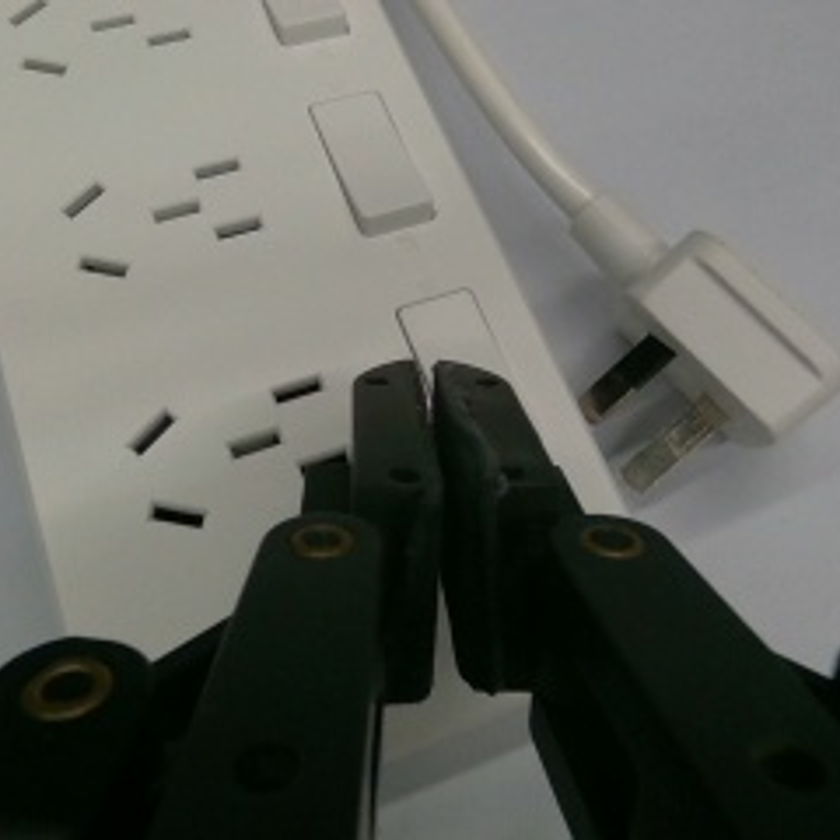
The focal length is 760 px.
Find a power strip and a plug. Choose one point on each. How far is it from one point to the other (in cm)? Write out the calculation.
Power strip: at (232, 236), depth ≈ 13.0 cm
Plug: at (715, 334), depth ≈ 12.3 cm
Gap in the image plane ≈ 8.2 cm
Depth gap = 13.0 − 12.3 = 0.7 cm
Straight-line distance = √(gap in the image plane² + depth gap²) = √(8.2² + 0.7²) = 8.2 cm
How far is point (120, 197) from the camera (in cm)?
13.1
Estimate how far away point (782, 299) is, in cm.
12.0
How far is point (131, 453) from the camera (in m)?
0.116
